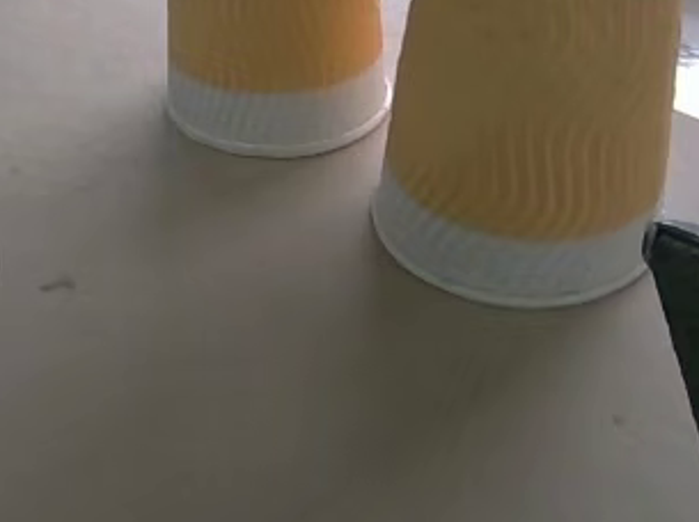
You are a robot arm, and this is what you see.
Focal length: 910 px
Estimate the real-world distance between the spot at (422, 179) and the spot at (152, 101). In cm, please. They're about 12 centimeters apart.
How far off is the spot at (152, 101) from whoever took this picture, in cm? The spot at (152, 101) sits about 29 centimeters away.
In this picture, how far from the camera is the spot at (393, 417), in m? 0.19 meters, roughly.
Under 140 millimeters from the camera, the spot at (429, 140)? no
